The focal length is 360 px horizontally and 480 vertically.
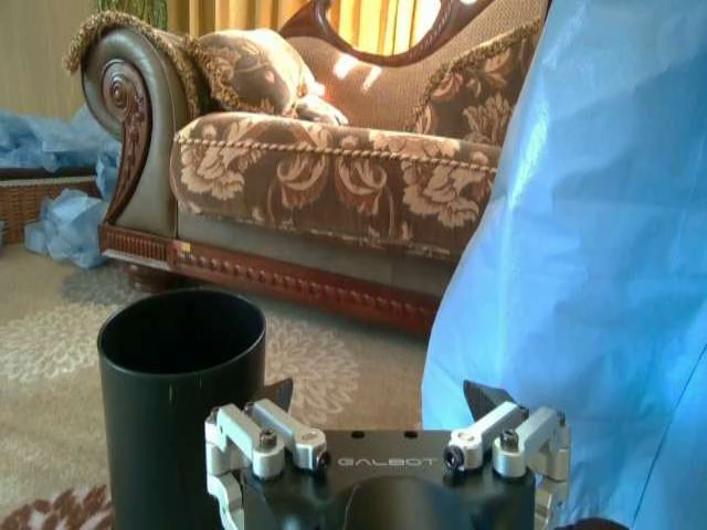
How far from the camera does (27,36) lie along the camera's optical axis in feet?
6.82

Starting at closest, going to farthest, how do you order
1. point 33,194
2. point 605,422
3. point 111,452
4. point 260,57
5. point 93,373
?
1. point 605,422
2. point 111,452
3. point 93,373
4. point 260,57
5. point 33,194

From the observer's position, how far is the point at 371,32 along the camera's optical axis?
90.78 inches

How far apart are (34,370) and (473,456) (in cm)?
104.3

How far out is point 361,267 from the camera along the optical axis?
102.6 centimetres

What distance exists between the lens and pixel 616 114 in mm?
194

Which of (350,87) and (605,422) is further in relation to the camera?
(350,87)

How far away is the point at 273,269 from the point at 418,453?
0.96m

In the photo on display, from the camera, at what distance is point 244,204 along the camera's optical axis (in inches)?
37.59

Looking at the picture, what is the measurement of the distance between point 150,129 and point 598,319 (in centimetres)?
116.7

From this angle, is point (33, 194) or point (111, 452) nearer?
point (111, 452)

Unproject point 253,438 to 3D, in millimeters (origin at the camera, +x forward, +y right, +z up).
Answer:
(142, -41, -49)

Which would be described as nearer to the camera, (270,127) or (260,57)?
(270,127)

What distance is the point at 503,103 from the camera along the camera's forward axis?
1373 mm

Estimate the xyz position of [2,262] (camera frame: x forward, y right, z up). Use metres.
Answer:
(1.222, -1.212, 0.026)

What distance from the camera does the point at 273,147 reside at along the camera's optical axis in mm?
929

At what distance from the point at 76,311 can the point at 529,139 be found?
4.076ft

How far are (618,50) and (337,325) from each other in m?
1.02

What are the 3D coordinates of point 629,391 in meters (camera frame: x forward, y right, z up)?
(0.224, 0.171, -0.056)

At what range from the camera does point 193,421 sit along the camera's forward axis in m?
0.44

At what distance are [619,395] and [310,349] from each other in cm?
87.6

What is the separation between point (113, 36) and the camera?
3.288 ft

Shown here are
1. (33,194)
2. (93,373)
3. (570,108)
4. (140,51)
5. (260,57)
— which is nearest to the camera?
(570,108)
